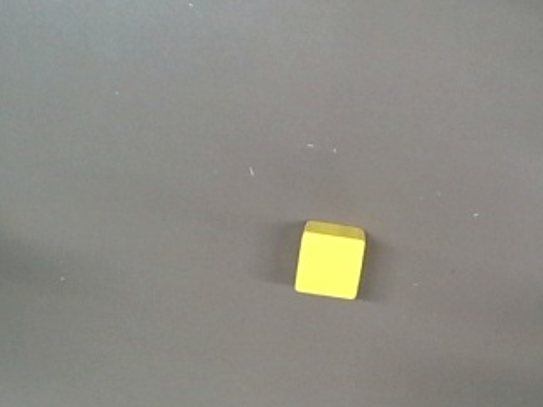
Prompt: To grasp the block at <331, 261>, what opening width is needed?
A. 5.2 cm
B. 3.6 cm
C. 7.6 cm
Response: A. 5.2 cm

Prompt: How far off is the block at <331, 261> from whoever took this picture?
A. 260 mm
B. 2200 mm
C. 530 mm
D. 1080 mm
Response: C. 530 mm

